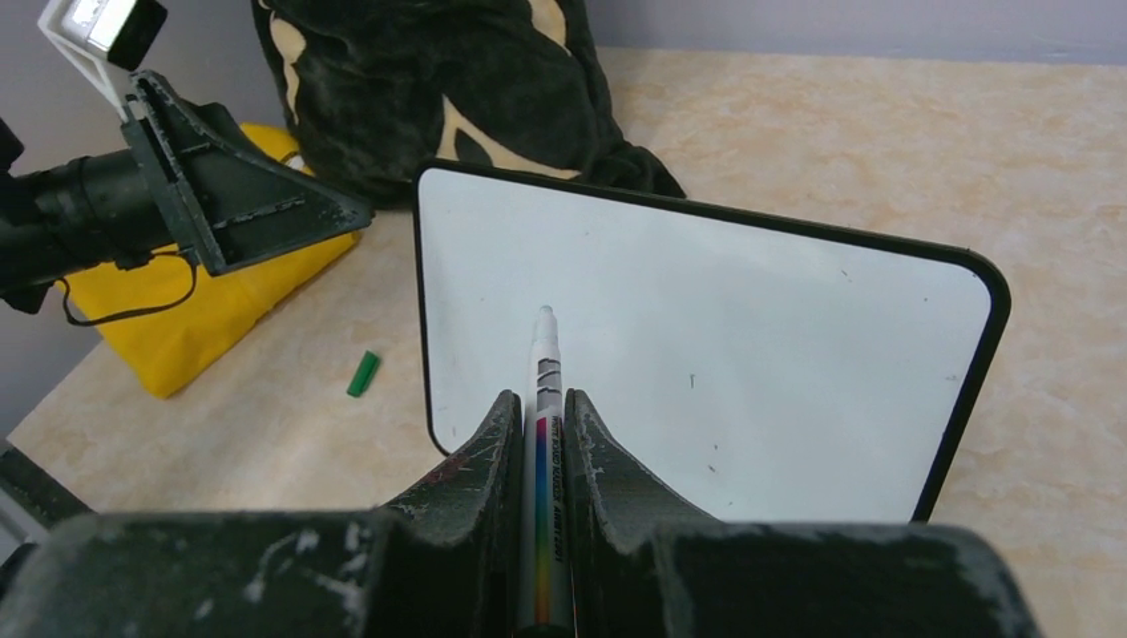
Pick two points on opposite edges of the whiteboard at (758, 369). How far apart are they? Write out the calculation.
True size ≈ 29.6 cm
Edges: (422, 310), (969, 407)
Apparent size = sqrt((969 - 422)^2 + (407 - 310)^2) = 556 px
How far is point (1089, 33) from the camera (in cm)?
49.0
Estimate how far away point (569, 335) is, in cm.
31.8
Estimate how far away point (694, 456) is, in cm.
29.5
